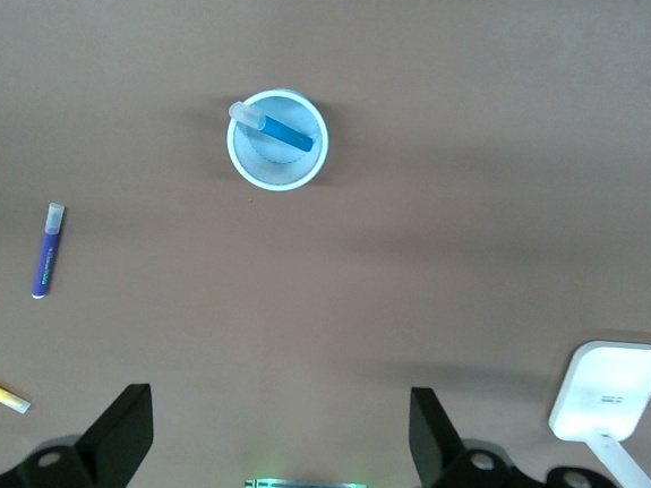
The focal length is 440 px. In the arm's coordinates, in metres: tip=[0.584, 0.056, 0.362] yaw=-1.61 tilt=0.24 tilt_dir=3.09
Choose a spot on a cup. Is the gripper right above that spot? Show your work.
Cup: pixel (277, 174)
Spot straight below the gripper: (301, 178)
Offset right in the image ≈ -0.024 m
Offset up in the image ≈ 0.016 m
Image right, in the arm's axes = (cos(yaw), sin(yaw)) = (cos(-1.61), sin(-1.61)) = (-0.039, -0.999)
Image up, in the arm's axes = (-sin(yaw), cos(yaw)) = (0.999, -0.039)
Move = offset right · image right + offset up · image up = -0.024 · (-0.039, -0.999) + 0.016 · (0.999, -0.039) = (0.017, 0.023) m
New position = tip + move = (0.584, 0.056) + (0.017, 0.023) = (0.601, 0.079) m
Distance to move = √(0.017² + 0.023²) = 0.029 m
Lined up (within 0.02 m)? 0.029 ≥ 0.02, so no
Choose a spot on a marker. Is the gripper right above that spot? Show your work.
Marker: pixel (282, 130)
Spot straight below the gripper: (301, 178)
Offset right in the image ≈ -0.016 m
Offset up in the image ≈ 0.062 m
Image right, in the arm's axes = (cos(yaw), sin(yaw)) = (cos(-1.61), sin(-1.61)) = (-0.039, -0.999)
Image up, in the arm's axes = (-sin(yaw), cos(yaw)) = (0.999, -0.039)
Move = offset right · image right + offset up · image up = -0.016 · (-0.039, -0.999) + 0.062 · (0.999, -0.039) = (0.063, 0.014) m
New position = tip + move = (0.584, 0.056) + (0.063, 0.014) = (0.647, 0.070) m
Distance to move = √(0.063² + 0.014²) = 0.065 m
Lined up (within 0.02 m)? 0.065 ≥ 0.02, so no
